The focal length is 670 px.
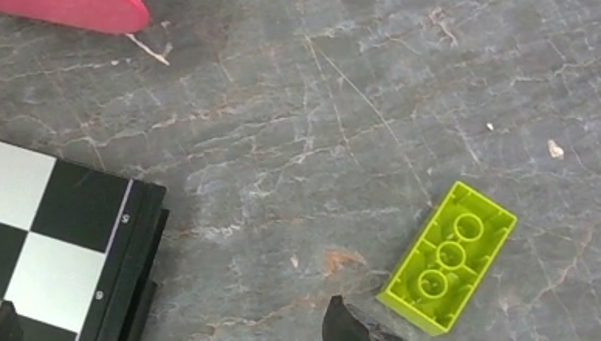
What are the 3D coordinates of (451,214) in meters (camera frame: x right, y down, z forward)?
(0.070, 0.022, 0.335)

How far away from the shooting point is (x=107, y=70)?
34.6 centimetres

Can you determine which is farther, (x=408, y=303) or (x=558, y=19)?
(x=558, y=19)

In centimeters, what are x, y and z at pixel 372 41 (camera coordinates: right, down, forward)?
(3.5, -6.7, 37.3)

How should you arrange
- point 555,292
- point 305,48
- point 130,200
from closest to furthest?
1. point 130,200
2. point 555,292
3. point 305,48

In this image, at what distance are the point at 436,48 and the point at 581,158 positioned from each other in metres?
0.09

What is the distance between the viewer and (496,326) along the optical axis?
0.33 m

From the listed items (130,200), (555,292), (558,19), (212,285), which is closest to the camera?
(130,200)

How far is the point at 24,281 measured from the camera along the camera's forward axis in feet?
0.87

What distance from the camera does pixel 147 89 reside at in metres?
0.34

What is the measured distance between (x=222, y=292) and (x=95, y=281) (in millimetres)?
67

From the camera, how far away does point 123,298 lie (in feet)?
0.89

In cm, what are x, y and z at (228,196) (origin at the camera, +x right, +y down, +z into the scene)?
(-3.6, 1.3, 33.2)

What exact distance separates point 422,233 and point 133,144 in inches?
5.72

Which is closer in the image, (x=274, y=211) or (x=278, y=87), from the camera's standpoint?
(x=274, y=211)

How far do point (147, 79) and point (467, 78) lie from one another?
165mm

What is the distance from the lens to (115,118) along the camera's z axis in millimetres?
337

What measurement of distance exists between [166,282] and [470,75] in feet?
0.62

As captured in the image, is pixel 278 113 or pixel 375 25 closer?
pixel 278 113

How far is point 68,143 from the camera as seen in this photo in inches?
12.95

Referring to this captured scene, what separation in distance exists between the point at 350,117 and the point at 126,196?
0.13 meters

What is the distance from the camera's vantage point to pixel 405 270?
1.058 ft

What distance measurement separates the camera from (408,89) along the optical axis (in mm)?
366
